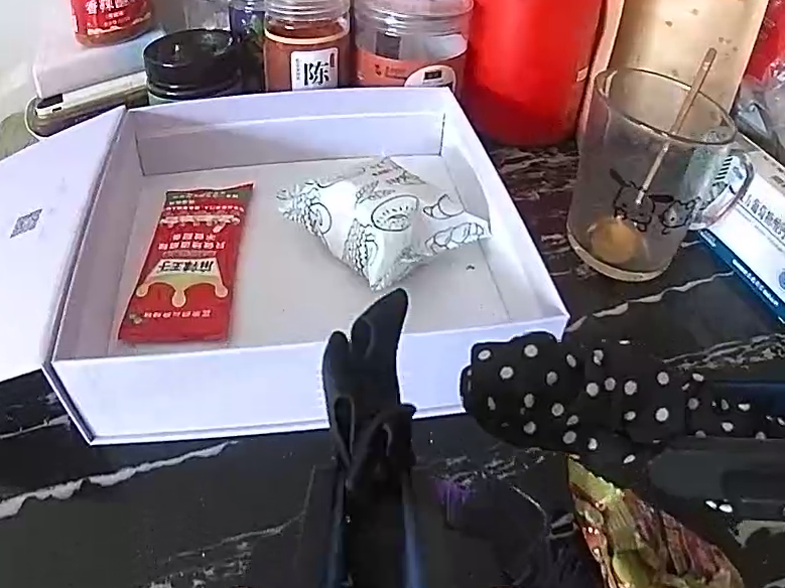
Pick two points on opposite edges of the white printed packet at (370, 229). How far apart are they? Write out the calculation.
True size ≈ 6.5 cm
Edge pixels: (342, 262), (417, 174)
Apparent size = √((417 − 342)² + (262 − 174)²) = 116 px
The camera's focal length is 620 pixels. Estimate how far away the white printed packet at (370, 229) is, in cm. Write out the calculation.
Distance from the camera = focal length × true size / apparent size = 620 × 6.5 / 116 = 34.7 cm
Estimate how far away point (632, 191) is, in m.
0.32
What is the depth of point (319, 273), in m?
0.36
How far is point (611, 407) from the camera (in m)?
0.14
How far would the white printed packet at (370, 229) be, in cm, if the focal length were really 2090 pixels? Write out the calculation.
Distance from the camera = focal length × true size / apparent size = 2090 × 6.5 / 116 = 117.1 cm
